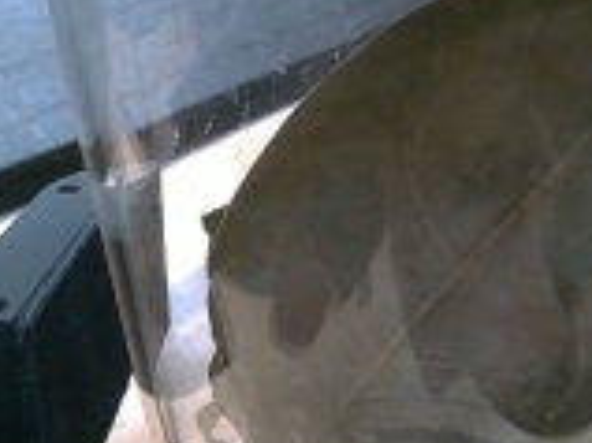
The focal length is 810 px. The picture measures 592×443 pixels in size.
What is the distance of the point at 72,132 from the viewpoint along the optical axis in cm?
19.7

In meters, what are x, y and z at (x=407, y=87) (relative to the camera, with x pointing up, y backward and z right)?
(0.008, -0.048, 0.007)

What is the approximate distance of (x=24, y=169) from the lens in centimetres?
18.9

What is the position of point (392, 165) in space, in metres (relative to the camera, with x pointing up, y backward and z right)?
(0.004, -0.051, 0.006)

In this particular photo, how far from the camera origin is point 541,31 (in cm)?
4.5

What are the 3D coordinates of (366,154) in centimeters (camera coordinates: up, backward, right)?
(0.4, -5.1, 0.5)

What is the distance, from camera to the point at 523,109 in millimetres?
48

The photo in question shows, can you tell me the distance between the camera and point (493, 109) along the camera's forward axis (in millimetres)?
48

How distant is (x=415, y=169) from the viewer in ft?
0.168

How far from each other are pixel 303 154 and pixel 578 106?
0.018 meters

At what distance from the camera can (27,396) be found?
0.070 metres

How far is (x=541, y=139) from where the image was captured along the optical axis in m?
0.049

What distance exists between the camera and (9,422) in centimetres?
7.1
